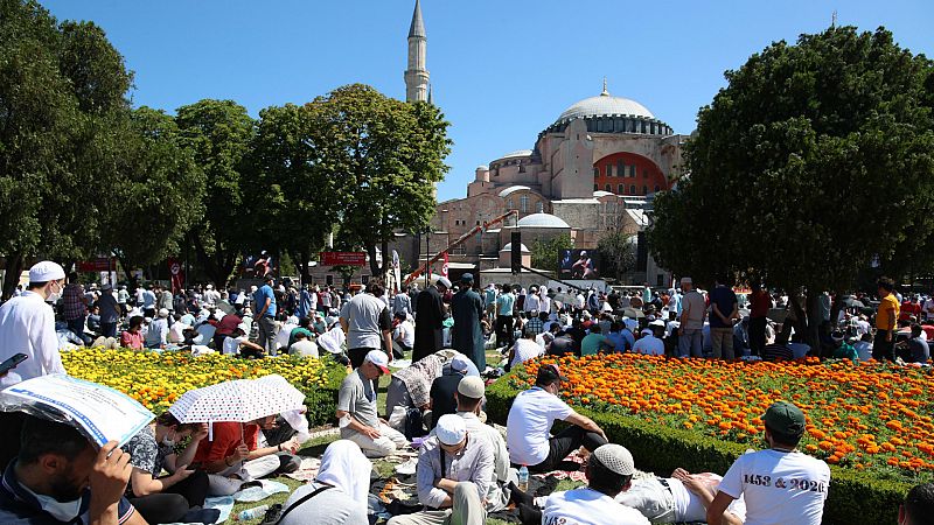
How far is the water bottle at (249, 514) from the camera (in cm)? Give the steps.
Edge pixels: (234, 517), (268, 508)
True size ≈ 26.3 cm
Size in the image = √((268 - 234)² + (517 - 508)²) = 35 px
Focal length ≈ 700 px
Distance = focal length · true size / size in the image = 700 · 26.3 / 35 = 526.0 cm
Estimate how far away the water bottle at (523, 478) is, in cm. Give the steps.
Edge pixels: (523, 465), (523, 490)
True size ≈ 20.5 cm
Size in the image = 490 - 465 = 25 px
Distance = focal length · true size / size in the image = 700 · 20.5 / 25 = 574.0 cm
